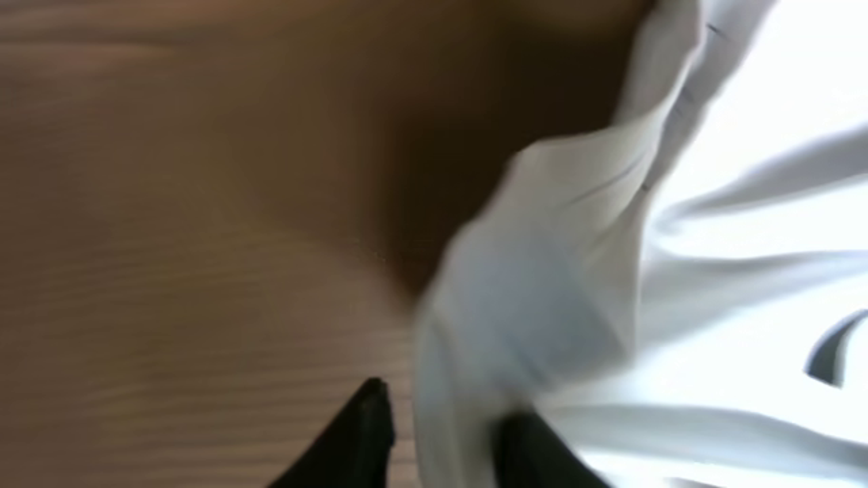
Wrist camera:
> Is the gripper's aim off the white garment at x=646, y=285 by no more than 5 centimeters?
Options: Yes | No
No
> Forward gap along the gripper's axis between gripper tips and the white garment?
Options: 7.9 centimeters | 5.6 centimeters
5.6 centimeters
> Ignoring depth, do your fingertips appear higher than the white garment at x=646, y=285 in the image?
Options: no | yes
no
